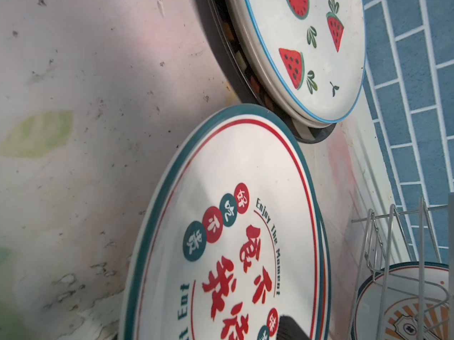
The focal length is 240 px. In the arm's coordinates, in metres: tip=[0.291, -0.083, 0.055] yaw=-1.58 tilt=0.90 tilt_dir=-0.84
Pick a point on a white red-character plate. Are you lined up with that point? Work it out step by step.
White red-character plate: pixel (230, 259)
Going straight down, the gripper lands at: (169, 310)
Gap right in the picture: about 0.051 m
Gap up in the picture: about 0.014 m
Picture right, in the arm's axes = (cos(yaw), sin(yaw)) = (cos(-1.58), sin(-1.58)) = (-0.009, -1.000)
Picture up, in the arm's axes = (-sin(yaw), cos(yaw)) = (1.000, -0.009)
Move = gap right * picture right + gap up * picture up = 0.051 * (-0.009, -1.000) + 0.014 * (1.000, -0.009) = (0.014, -0.051) m
Target = tip + move = (0.291, -0.083) + (0.014, -0.051) = (0.305, -0.134) m
Distance to move = sqrt(0.014^2 + (-0.051)^2) = 0.053 m
Lined up (within 0.02 m)? 0.053 >= 0.02, so no
